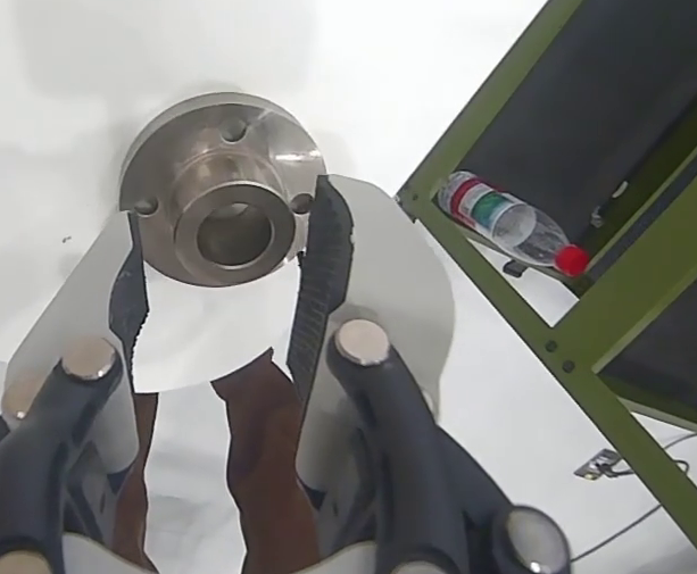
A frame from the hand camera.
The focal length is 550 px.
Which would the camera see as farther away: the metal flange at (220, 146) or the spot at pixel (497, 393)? The spot at pixel (497, 393)
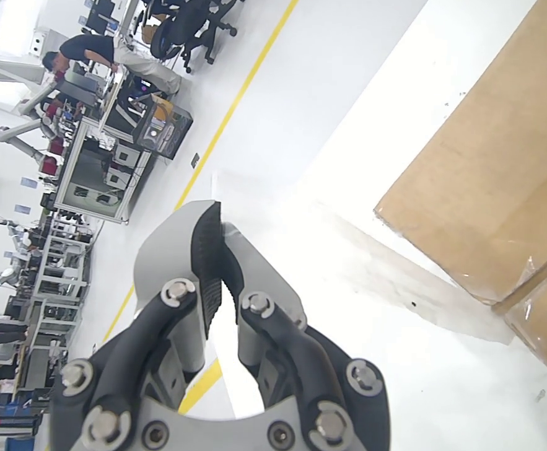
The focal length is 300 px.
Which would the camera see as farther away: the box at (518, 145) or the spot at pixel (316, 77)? The spot at pixel (316, 77)
